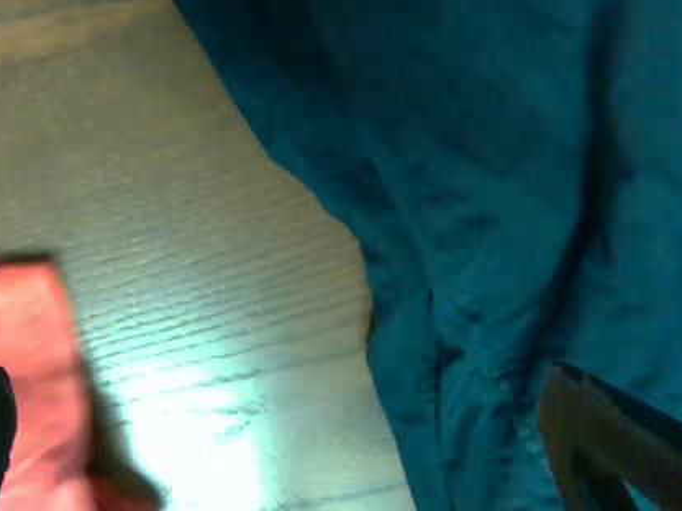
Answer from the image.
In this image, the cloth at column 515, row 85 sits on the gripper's right.
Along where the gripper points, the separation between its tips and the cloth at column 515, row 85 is 153 mm.
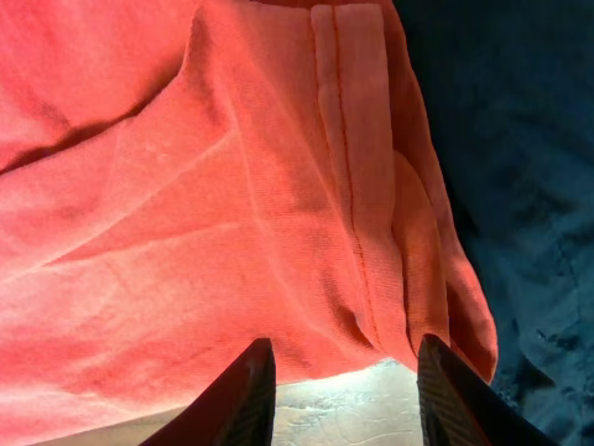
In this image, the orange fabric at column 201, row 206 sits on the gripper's left.
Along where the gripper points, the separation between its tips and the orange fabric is 58 mm.
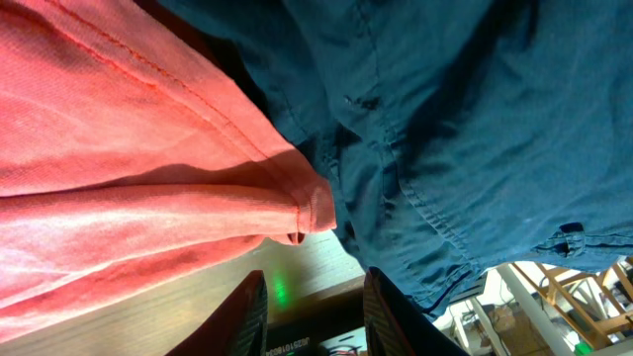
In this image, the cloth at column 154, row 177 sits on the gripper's left.
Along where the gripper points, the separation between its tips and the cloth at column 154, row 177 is 57 mm.
